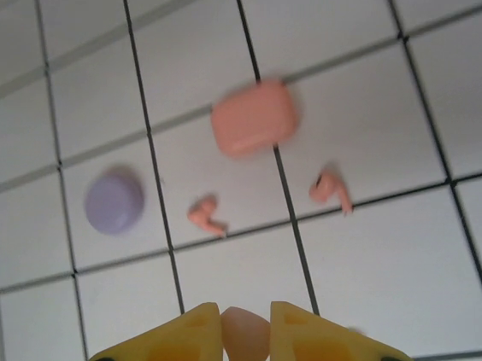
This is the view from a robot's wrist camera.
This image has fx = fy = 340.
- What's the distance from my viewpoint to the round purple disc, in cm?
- 26.4 centimeters
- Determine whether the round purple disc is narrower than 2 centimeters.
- no
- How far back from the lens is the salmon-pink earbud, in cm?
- 9.1 centimeters
